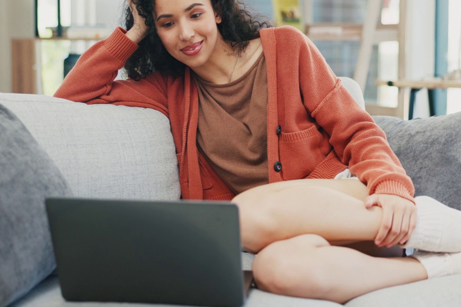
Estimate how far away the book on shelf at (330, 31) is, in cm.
368.9
